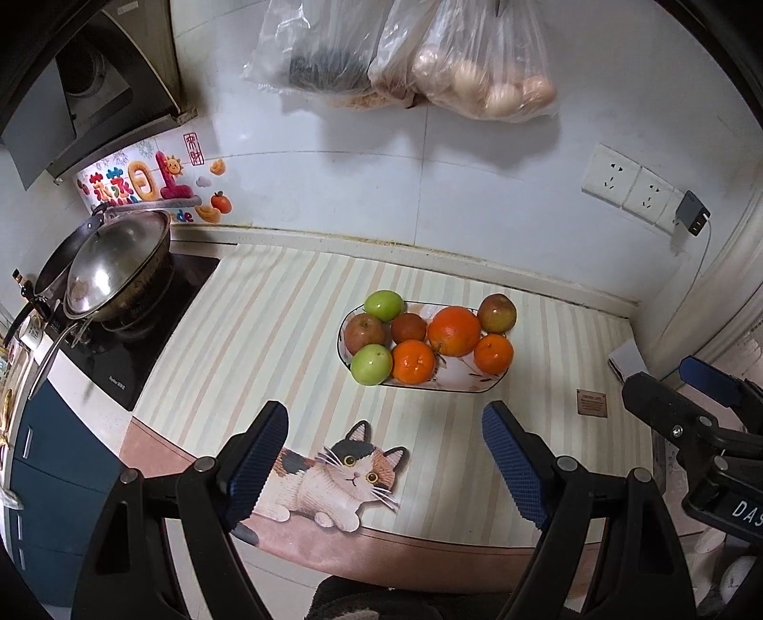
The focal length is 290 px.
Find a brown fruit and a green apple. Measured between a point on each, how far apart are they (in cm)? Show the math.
Brown fruit: at (409, 325), depth ≈ 44.1 cm
Green apple: at (372, 362), depth ≈ 37.8 cm
Offset across the image ≈ 7.1 cm
Depth offset = 44.1 − 37.8 = 6.3 cm
Distance = √(offset across the image² + depth offset²) = √(7.1² + 6.3²) = 9.5 cm
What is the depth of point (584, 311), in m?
0.536
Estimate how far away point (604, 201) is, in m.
0.358
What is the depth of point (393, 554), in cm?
29.8
